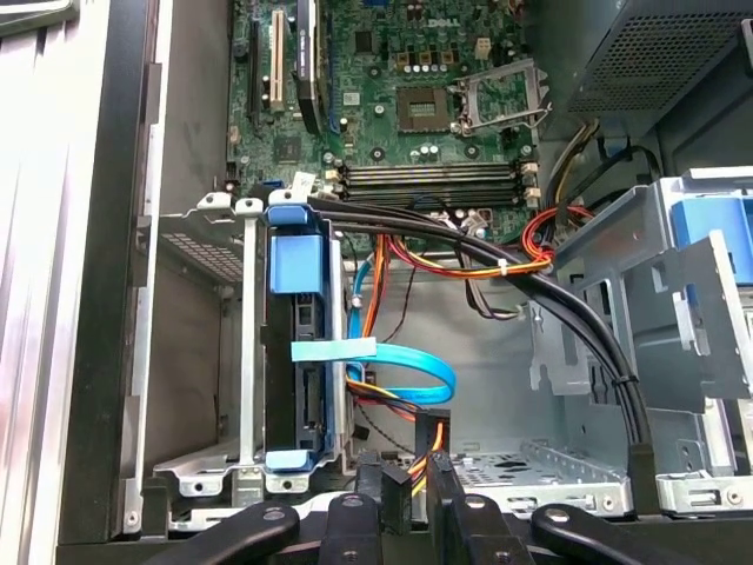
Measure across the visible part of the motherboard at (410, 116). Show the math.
Real size ≈ 24.9 cm
Edges: (230, 109), (536, 122)
Size in the image = √((536 - 230)² + (122 - 109)²) = 306 px
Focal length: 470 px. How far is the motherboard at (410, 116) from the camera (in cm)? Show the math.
Distance from the camera = focal length · real size / size in the image = 470 · 24.9 / 306 = 38.2 cm
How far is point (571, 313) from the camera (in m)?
0.247
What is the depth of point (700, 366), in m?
0.188
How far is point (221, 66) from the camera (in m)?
0.376
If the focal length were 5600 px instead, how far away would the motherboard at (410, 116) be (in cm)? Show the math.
Distance from the camera = focal length · real size / size in the image = 5600 · 24.9 / 306 = 455.7 cm
